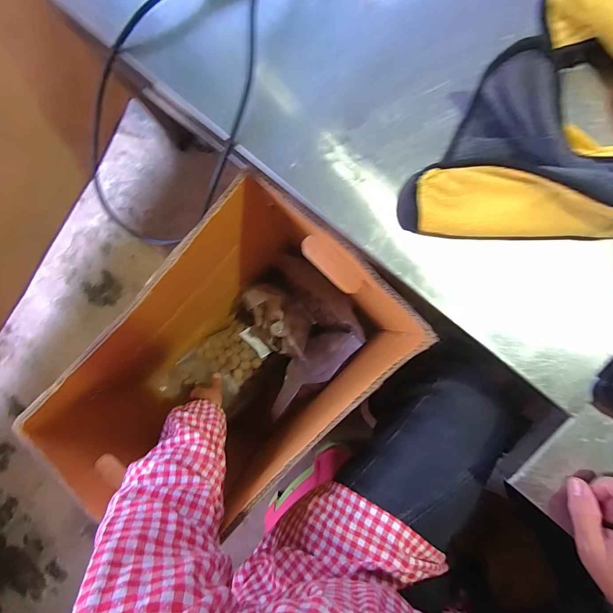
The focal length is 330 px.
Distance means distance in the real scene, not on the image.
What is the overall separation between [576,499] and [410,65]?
1.417 ft

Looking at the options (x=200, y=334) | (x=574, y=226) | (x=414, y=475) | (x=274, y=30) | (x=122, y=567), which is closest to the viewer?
(x=122, y=567)

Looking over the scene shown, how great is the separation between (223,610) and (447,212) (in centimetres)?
34.7

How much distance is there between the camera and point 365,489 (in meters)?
0.38

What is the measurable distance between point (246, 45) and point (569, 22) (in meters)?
0.29

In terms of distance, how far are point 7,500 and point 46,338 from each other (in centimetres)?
50.0

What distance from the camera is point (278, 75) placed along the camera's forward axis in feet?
1.09

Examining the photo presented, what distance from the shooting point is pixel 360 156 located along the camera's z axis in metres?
0.33

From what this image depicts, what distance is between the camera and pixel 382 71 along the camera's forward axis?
339 millimetres

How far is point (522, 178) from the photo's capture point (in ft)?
0.96

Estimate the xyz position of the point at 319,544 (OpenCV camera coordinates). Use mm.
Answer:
(16, 286, 380)

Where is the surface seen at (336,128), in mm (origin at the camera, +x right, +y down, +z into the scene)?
(29, -172, 335)

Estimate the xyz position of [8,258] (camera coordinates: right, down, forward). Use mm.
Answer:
(-722, -113, 791)

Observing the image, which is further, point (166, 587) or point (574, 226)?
point (574, 226)

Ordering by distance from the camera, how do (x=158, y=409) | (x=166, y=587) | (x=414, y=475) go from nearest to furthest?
(x=166, y=587) < (x=414, y=475) < (x=158, y=409)

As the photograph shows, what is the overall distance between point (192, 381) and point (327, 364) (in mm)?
310

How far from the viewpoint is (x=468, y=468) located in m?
0.36

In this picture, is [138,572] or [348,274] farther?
[348,274]

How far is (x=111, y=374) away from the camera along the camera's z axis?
50.7 cm

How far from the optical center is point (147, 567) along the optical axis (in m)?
0.21

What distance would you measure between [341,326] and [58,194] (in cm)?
74.2

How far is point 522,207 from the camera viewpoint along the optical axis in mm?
294

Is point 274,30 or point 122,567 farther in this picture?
point 274,30
